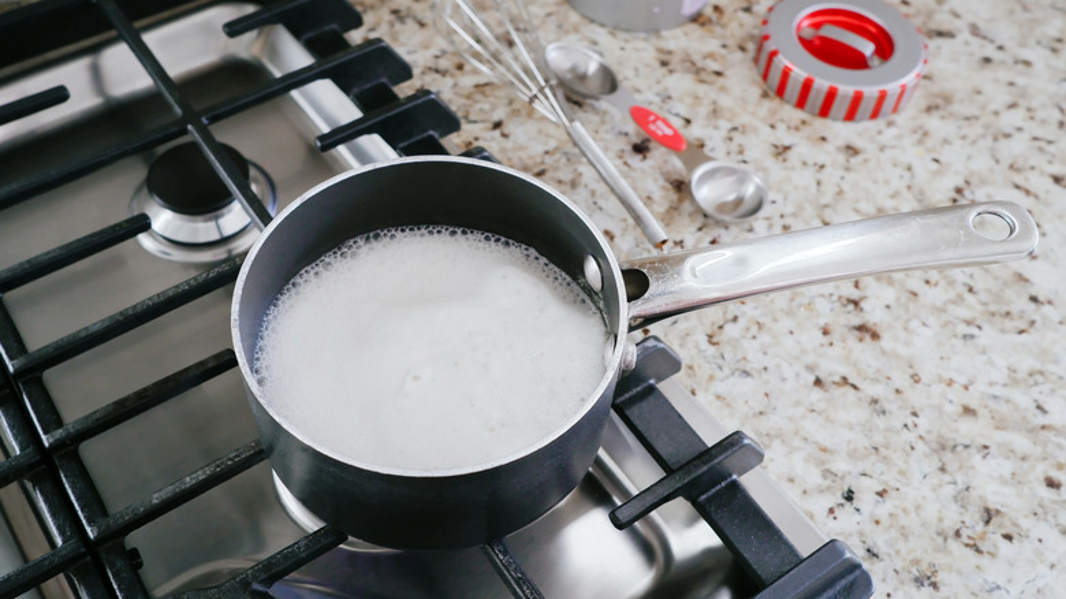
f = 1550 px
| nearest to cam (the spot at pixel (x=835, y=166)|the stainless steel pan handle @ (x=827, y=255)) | The stainless steel pan handle @ (x=827, y=255) |
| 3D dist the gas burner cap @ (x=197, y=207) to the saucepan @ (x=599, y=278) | 225 millimeters |
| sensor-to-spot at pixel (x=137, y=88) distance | 848 millimeters |
